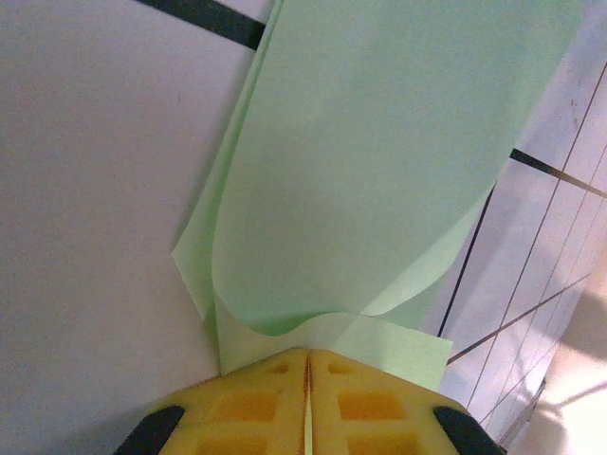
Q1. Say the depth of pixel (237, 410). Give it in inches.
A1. 2.8 in

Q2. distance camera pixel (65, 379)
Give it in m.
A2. 0.054 m

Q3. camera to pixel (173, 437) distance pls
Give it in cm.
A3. 5.5 cm

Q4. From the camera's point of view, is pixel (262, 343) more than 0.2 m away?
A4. no

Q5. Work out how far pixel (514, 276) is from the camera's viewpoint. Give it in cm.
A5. 21.5 cm

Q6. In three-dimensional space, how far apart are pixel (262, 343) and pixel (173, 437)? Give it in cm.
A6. 2.9 cm

